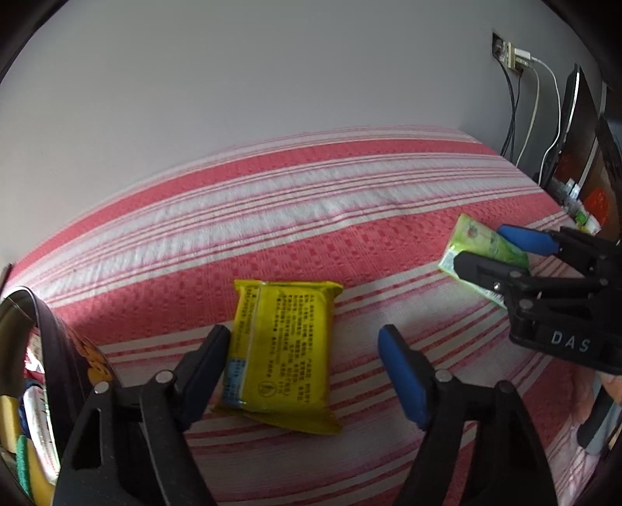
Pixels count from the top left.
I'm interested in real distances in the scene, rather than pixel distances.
<question>The point at (258, 311) to the point at (459, 351), how far?</question>
<answer>about 0.117 metres</answer>
<question>Tell me which of the point at (130, 220) and the point at (459, 351) is more distant from the lens.</question>
<answer>the point at (130, 220)</answer>
<question>The point at (316, 217) and the point at (306, 387): which of them is farther from the lens?</question>
<answer>the point at (316, 217)</answer>
<question>how far away is the point at (379, 255) from the camera in this shot</question>
<answer>about 0.160 metres</answer>
<question>need distance the point at (130, 220) to the point at (379, 255)</question>
<answer>about 0.258 metres</answer>
<question>From the camera's viewpoint, is the point at (436, 193) closer in than the point at (258, 311)? Write 1 for yes and 0 for no.</question>
<answer>0</answer>
<question>What is the true 3D distance from the point at (306, 387) to the point at (316, 217)?</question>
<answer>about 0.133 metres</answer>
